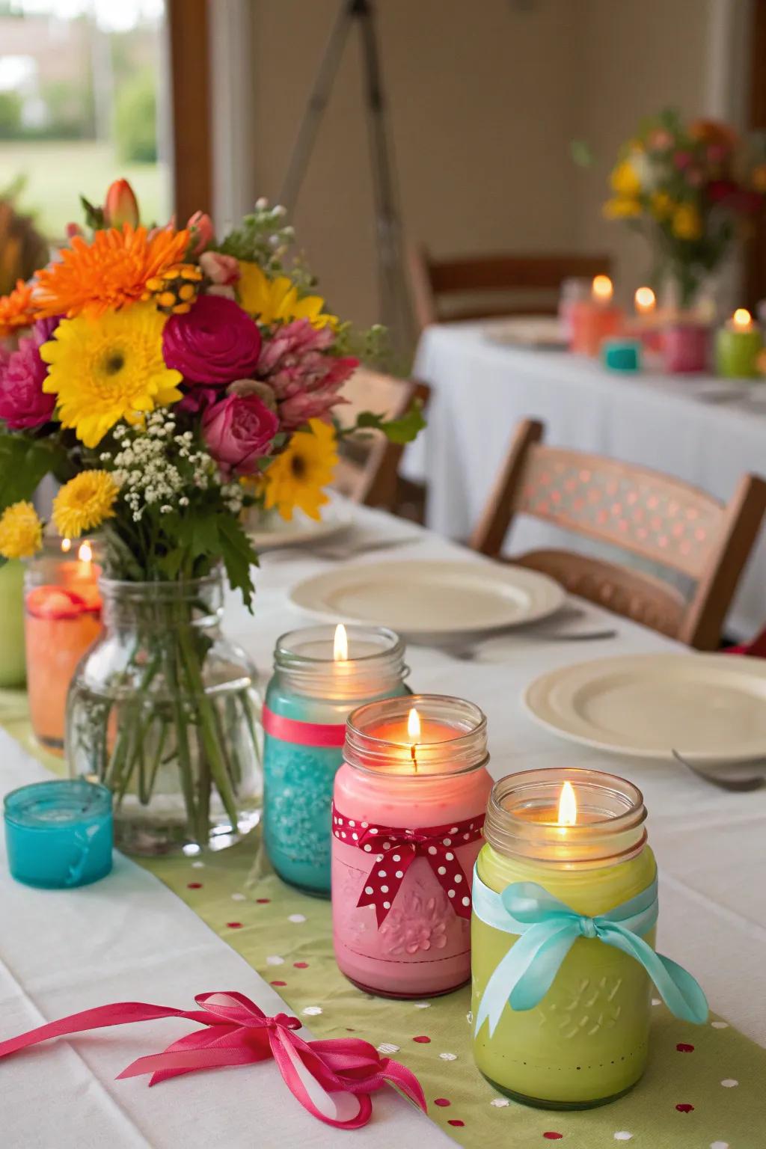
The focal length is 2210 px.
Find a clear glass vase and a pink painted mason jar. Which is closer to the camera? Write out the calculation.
Clear glass vase: at (167, 719), depth ≈ 125.2 cm
Pink painted mason jar: at (408, 844), depth ≈ 108.4 cm
Comparison: 108.4 < 125.2
Closer: pink painted mason jar
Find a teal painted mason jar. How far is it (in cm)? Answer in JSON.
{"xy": [316, 737], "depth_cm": 119.1}
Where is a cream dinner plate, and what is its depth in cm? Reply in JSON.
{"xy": [431, 596], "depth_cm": 177.3}
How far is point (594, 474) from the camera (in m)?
2.054
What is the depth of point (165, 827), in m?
1.260
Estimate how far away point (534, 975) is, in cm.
98.1
